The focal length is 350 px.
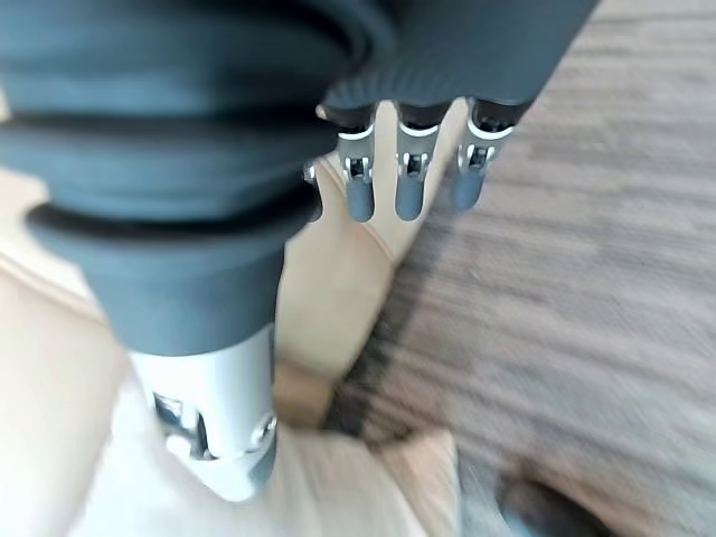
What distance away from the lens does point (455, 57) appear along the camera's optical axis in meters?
0.07

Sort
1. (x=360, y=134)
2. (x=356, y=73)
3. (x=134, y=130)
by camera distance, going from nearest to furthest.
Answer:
(x=134, y=130) → (x=356, y=73) → (x=360, y=134)

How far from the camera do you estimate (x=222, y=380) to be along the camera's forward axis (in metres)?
0.07

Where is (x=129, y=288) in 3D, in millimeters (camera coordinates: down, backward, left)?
(0, -49, 29)

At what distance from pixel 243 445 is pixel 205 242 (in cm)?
5.6

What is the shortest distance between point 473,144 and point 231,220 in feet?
0.40

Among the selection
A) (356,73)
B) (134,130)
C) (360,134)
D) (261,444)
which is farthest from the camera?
(360,134)

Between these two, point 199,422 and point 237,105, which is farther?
point 199,422

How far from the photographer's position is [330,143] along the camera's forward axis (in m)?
0.06

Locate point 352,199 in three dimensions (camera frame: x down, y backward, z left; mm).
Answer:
(-44, -182, -6)

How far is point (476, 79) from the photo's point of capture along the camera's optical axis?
0.07 meters

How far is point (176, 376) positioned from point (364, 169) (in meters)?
0.13

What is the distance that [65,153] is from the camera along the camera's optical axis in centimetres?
4.2

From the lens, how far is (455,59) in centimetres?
6.6

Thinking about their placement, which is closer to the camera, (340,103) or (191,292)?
(191,292)

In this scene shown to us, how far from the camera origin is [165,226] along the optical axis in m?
0.05

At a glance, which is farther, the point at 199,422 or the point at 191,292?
the point at 199,422

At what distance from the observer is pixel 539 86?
81mm

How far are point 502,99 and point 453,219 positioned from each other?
553 millimetres

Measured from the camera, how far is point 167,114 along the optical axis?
42 mm

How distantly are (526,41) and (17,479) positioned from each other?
0.33 metres

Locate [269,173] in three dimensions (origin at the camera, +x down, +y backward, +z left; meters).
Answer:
(-0.016, -0.052, 0.011)

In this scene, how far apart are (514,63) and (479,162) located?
0.292 ft
